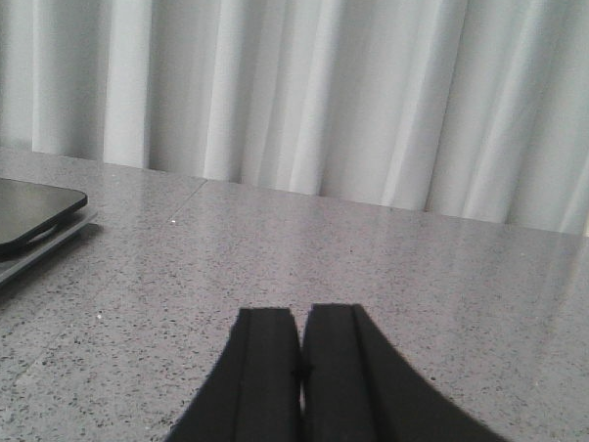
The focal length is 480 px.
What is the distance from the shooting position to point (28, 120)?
0.716 m

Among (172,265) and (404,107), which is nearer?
(172,265)

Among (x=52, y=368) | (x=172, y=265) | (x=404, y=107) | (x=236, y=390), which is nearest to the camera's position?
(x=236, y=390)

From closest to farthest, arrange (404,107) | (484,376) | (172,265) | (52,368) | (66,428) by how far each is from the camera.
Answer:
1. (66,428)
2. (52,368)
3. (484,376)
4. (172,265)
5. (404,107)

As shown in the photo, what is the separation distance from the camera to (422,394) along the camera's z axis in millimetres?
74

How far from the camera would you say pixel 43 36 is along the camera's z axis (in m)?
0.654

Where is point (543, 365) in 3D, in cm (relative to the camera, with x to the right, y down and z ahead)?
(18.4, 10.7, 36.4)

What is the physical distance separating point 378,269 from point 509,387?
7.07 inches

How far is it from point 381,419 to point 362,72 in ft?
2.154

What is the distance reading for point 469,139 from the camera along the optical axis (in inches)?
27.58

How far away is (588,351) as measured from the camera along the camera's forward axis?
1.297ft

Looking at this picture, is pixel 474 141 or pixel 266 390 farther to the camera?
pixel 474 141

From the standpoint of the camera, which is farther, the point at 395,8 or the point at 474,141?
the point at 474,141

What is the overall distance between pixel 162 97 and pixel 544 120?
0.549 m

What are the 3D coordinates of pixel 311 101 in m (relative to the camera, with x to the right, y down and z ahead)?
(0.024, -0.170, 0.680)

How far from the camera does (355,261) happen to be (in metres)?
0.497

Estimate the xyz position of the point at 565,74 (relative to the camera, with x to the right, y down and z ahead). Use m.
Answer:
(0.374, -0.202, 0.672)

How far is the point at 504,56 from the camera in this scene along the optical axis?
0.661m

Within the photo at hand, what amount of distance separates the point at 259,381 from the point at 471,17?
0.691m

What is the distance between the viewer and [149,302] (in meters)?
0.355

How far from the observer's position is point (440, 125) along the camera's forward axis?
69.0 cm

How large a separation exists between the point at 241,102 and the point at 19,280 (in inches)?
16.48

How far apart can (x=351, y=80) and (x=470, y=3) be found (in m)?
0.183
